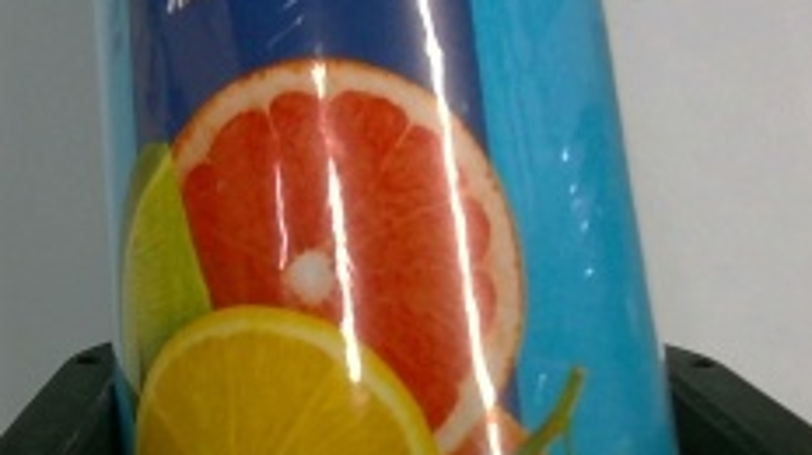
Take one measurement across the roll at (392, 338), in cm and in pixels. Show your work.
True size ≈ 5.3 cm
Edge pixels: (119, 355), (650, 323)
Size in the image = sqrt((650 - 119)^2 + (355 - 323)^2) = 532 px
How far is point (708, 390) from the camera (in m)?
0.08
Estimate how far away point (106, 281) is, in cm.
20.4
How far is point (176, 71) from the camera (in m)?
0.07
